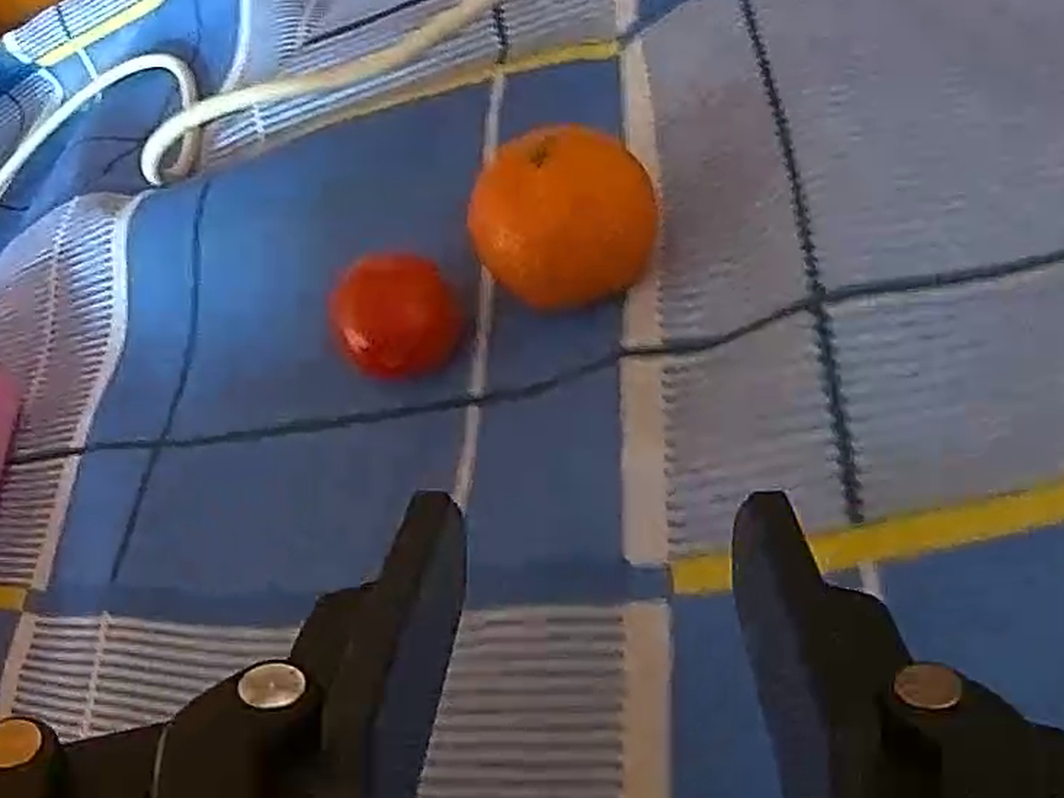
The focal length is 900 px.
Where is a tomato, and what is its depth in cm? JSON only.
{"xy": [396, 313], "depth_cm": 19.0}
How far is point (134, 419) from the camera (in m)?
0.227
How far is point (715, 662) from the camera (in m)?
0.135
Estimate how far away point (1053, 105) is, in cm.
17.7
